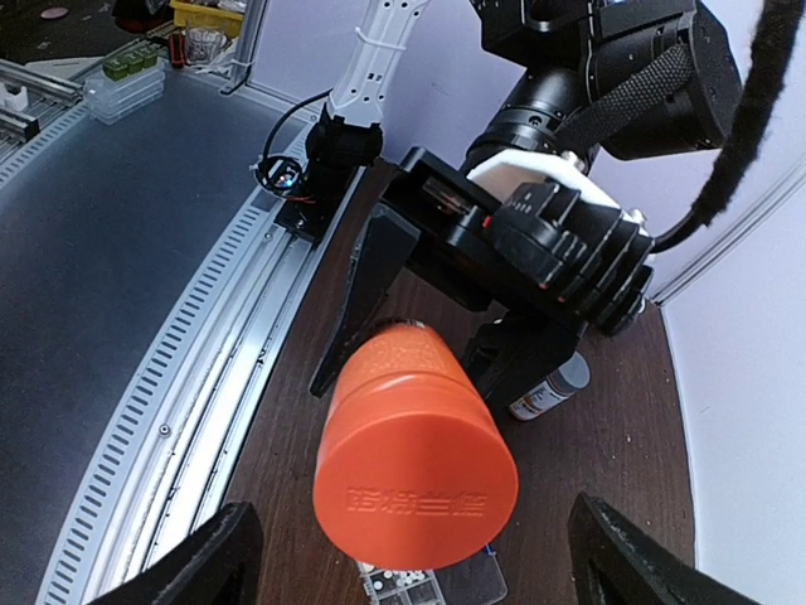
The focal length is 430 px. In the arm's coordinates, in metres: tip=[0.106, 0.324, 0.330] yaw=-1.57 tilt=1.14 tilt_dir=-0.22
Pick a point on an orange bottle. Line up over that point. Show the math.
Orange bottle: at (416, 484)
Where the gripper would land: (409, 530)
Gap right in the picture ≈ -0.002 m
Gap up in the picture ≈ 0.010 m
Picture right, in the arm's axes = (cos(yaw), sin(yaw)) = (cos(-1.57), sin(-1.57)) = (0.001, -1.000)
Picture up, in the arm's axes = (-sin(yaw), cos(yaw)) = (1.000, 0.001)
Move = gap right * picture right + gap up * picture up = -0.002 * (0.001, -1.000) + 0.010 * (1.000, 0.001) = (0.010, 0.002) m
New position = tip + move = (0.106, 0.324) + (0.010, 0.002) = (0.116, 0.326) m
Distance to move = sqrt(0.010^2 + 0.002^2) = 0.010 m
Lined up already (within 0.02 m)? 0.010 < 0.02, so yes
